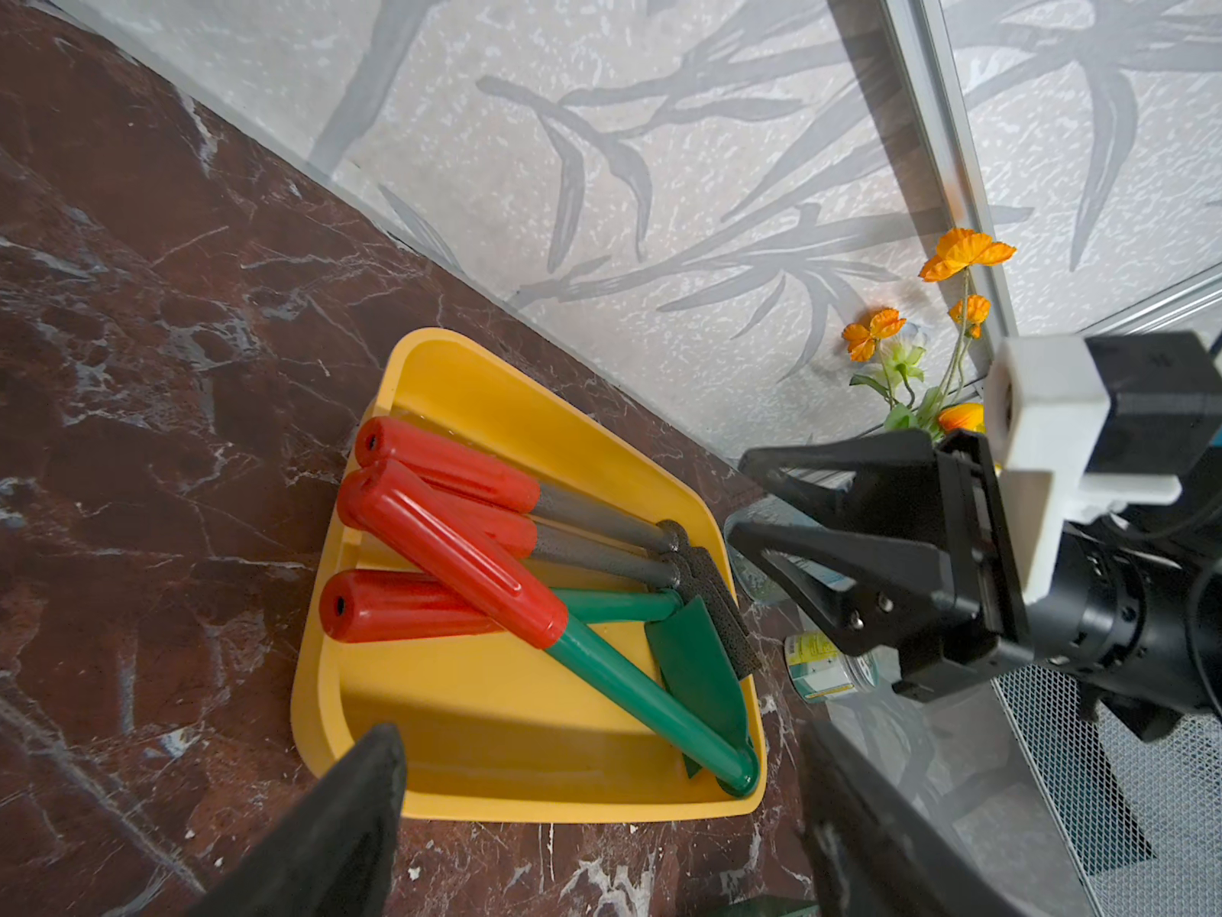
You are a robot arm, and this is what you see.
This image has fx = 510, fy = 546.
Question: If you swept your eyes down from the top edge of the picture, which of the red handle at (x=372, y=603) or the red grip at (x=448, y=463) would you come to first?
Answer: the red grip

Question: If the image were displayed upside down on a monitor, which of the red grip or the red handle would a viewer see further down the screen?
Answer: the red grip

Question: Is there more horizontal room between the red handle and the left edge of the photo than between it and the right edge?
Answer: no

